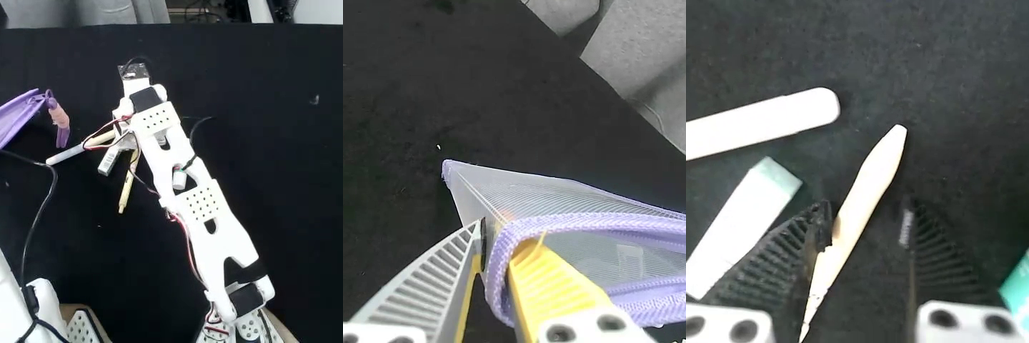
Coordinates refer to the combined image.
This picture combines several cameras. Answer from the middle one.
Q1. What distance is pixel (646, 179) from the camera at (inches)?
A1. Around 15.4 in

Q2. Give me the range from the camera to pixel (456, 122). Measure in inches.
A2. Around 13.1 in

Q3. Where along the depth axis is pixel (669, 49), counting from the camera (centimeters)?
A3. Around 51.1 cm

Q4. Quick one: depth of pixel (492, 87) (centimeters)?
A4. Around 36.9 cm

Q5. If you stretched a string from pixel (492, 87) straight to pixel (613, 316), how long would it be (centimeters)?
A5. Around 32.2 cm

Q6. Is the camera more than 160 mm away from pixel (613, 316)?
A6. No

